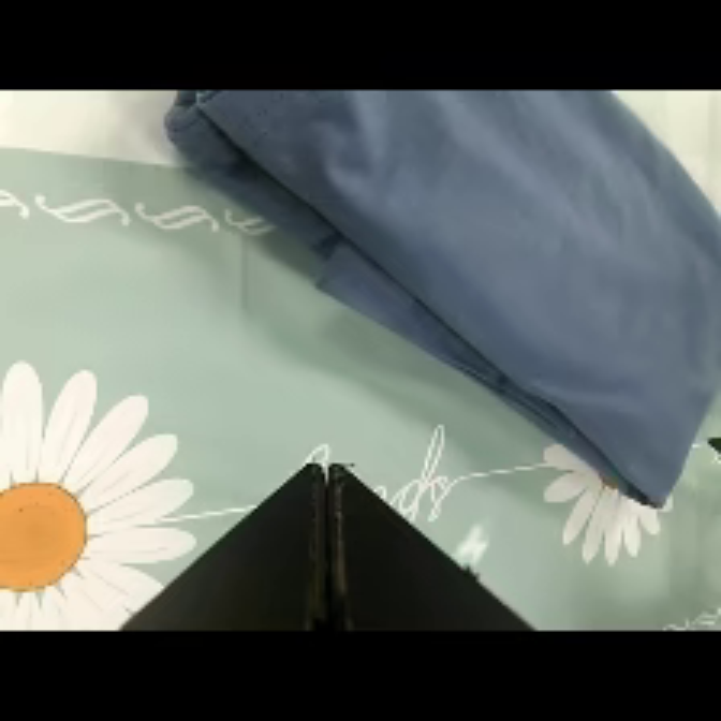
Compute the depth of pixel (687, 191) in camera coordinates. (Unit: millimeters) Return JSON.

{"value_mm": 422}

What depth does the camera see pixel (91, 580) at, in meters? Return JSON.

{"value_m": 0.282}

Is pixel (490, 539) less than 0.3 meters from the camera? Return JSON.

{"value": false}

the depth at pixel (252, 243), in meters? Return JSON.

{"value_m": 0.312}

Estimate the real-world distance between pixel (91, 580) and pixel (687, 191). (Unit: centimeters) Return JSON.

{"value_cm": 36.0}

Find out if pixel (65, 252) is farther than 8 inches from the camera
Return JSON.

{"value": true}

